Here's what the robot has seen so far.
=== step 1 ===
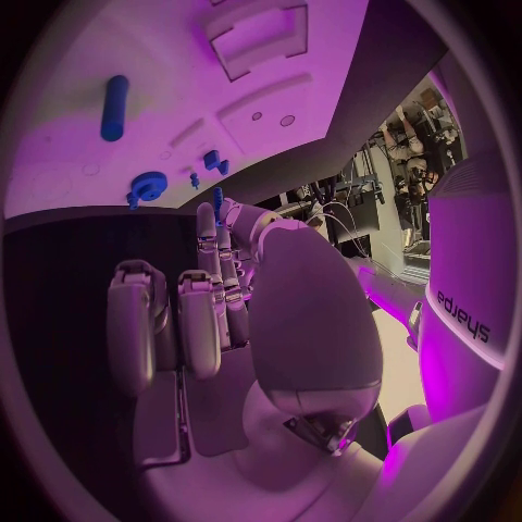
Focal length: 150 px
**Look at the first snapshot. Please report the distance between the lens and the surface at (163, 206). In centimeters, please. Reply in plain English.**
The depth is 30.7 centimeters.

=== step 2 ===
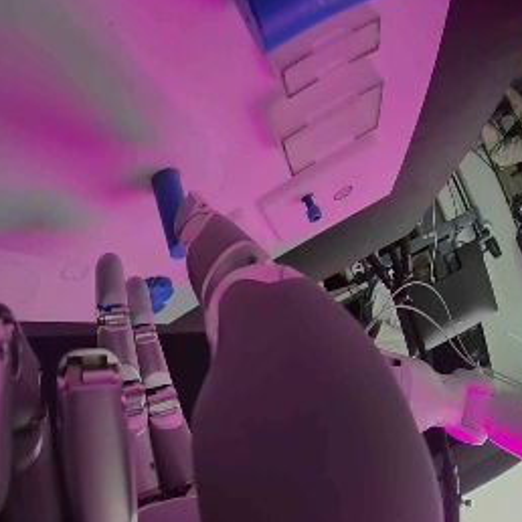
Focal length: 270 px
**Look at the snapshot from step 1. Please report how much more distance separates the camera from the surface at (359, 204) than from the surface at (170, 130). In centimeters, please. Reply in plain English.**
Approximately 109.9 centimeters.

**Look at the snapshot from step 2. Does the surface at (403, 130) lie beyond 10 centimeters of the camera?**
Yes.

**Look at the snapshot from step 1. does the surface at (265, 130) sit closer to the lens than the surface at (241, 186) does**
Yes.

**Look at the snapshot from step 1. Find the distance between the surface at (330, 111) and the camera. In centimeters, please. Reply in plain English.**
That's 16.7 centimeters.

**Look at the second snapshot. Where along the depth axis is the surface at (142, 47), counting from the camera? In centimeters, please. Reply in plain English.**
Roughly 9.4 centimeters from the viewpoint.

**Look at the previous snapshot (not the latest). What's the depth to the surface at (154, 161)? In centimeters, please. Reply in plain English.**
15.8 centimeters from the camera.

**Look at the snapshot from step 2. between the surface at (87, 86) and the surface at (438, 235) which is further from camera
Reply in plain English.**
It's the surface at (438, 235).

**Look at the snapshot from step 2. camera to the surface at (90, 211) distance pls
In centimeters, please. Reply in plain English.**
Roughly 14.9 centimeters from the viewpoint.

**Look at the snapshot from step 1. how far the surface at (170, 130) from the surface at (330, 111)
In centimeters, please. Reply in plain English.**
Around 22.9 centimeters, point to point.

